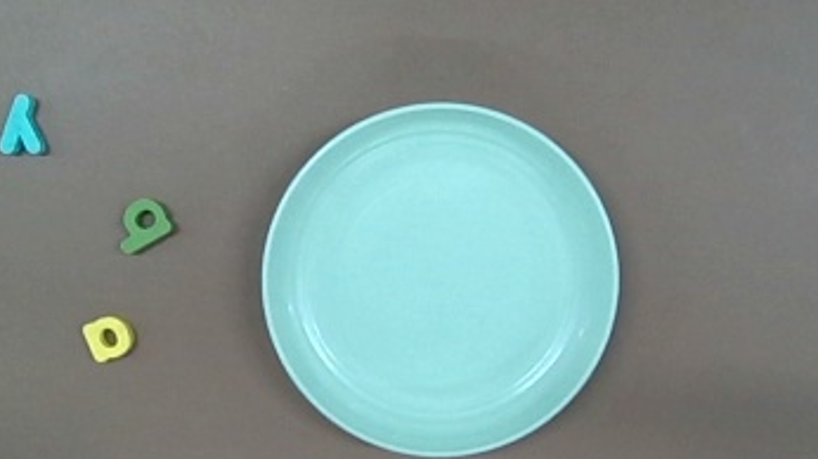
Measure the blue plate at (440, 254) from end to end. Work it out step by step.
Actual size: about 19.9 cm
Edge pixels: (263, 280), (618, 280)
Size in pixels = 618 - 263 = 355 px
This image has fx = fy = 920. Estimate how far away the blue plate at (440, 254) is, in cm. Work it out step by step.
Depth = focal length * actual size / size in pixels = 920 * 19.9 / 355 = 51.6 cm
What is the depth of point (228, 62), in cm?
51.3
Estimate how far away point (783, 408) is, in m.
0.55
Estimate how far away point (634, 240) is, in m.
0.53
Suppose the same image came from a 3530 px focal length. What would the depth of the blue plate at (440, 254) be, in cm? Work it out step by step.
Depth = focal length * actual size / size in pixels = 3530 * 19.9 / 355 = 197.9 cm
